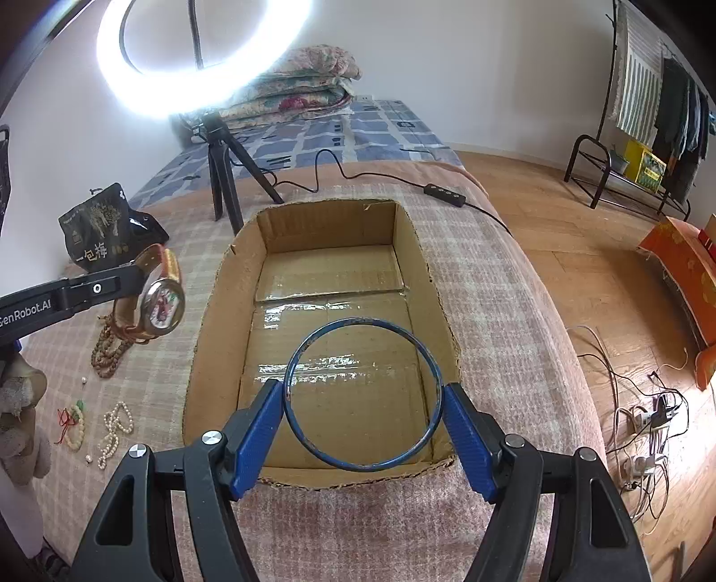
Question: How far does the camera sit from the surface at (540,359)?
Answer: 222 millimetres or so.

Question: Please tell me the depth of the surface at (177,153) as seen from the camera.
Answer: Somewhere near 846 millimetres.

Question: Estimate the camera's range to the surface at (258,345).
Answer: It's 244 millimetres away.

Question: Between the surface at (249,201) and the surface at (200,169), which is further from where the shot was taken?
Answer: The surface at (200,169) is further.

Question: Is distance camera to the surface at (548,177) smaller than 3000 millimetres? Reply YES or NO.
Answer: YES

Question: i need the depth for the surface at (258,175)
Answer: Close to 358 millimetres.

